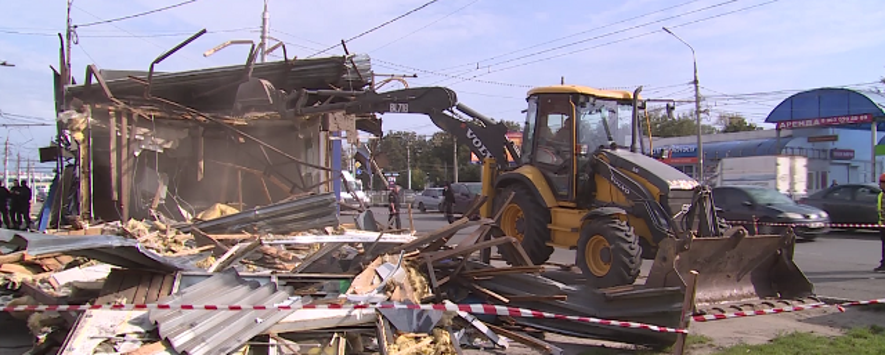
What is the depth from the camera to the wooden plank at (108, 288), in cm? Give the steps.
Opposite edges: (122, 269), (104, 304)
Physical size across the line of sight ≈ 35.0 cm
Apparent size = √((122 − 104)² + (304 − 269)²) = 39 px
Focal length ≈ 620 px
Depth = focal length × physical size / apparent size = 620 × 35.0 / 39 = 556.4 cm
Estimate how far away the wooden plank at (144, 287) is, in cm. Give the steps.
Opposite edges: (146, 274), (139, 304)
Physical size across the line of sight ≈ 28.1 cm
Apparent size = √((146 − 139)² + (304 − 274)²) = 31 px
Depth = focal length × physical size / apparent size = 620 × 28.1 / 31 = 562.0 cm
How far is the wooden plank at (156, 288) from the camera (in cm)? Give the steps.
Opposite edges: (153, 274), (153, 302)
Physical size across the line of sight ≈ 25.9 cm
Apparent size = 302 − 274 = 28 px
Depth = focal length × physical size / apparent size = 620 × 25.9 / 28 = 573.5 cm
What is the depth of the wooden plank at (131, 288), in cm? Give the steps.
Opposite edges: (129, 269), (129, 303)
Physical size across the line of sight ≈ 30.7 cm
Apparent size = 303 − 269 = 34 px
Depth = focal length × physical size / apparent size = 620 × 30.7 / 34 = 559.8 cm
